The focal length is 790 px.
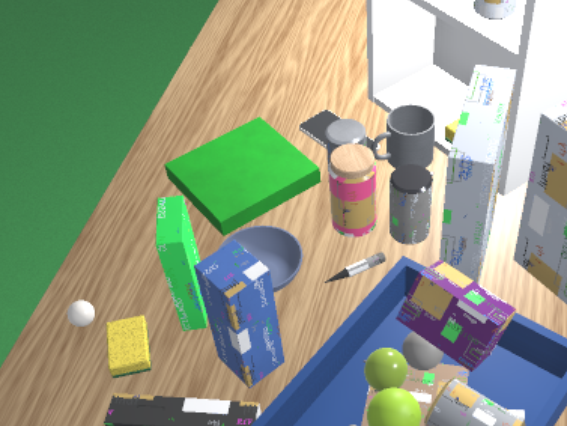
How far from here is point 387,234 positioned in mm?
1300

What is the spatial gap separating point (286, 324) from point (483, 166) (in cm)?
39.4

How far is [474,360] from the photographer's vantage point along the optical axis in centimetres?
99.9

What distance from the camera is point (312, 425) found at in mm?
1061

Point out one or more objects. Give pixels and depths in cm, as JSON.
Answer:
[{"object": "marker", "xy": [360, 267], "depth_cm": 123.6}, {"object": "ball", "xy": [420, 352], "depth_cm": 103.9}]

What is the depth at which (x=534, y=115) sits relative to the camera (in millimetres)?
1245

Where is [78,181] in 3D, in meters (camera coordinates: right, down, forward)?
(-0.674, -0.102, 2.688)

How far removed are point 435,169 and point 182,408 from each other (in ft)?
2.059

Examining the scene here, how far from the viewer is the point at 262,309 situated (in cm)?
103.1

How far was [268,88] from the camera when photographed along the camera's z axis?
5.275ft

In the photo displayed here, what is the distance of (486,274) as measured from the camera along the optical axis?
4.003 ft

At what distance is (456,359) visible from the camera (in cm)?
101.4

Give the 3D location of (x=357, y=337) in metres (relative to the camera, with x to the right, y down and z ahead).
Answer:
(0.105, 0.178, 1.117)
